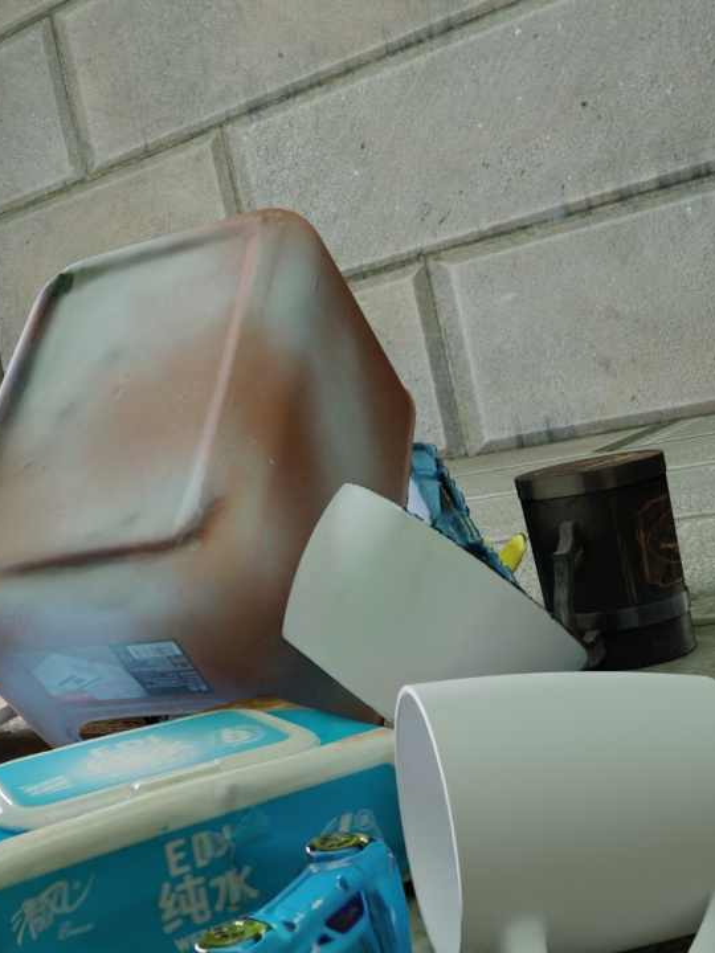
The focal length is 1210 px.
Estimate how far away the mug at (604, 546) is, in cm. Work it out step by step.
Edge pixels: (587, 458), (625, 669)
Actual size ~ 11.7 cm
Size in pixels = sqrt((625 - 587)**2 + (669 - 458)**2) = 214 px
Depth = focal length * actual size / size in pixels = 1210 * 11.7 / 214 = 66.2 cm
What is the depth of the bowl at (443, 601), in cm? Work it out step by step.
Edge pixels: (337, 491), (583, 668)
Actual size ~ 11.9 cm
Size in pixels = sqrt((583 - 337)**2 + (668 - 491)**2) = 303 px
Depth = focal length * actual size / size in pixels = 1210 * 11.9 / 303 = 47.5 cm
